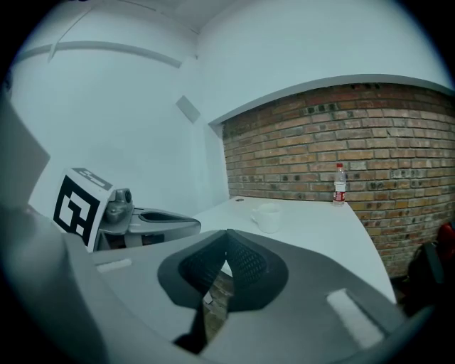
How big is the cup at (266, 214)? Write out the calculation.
Real span ≈ 12.3 cm
Edge pixels: (260, 204), (276, 231)
Span in pixels = sqrt((276 - 260)^2 + (231 - 204)^2) = 31 px
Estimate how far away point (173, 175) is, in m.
0.76
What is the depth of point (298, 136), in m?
0.56
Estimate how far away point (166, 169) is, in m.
0.71
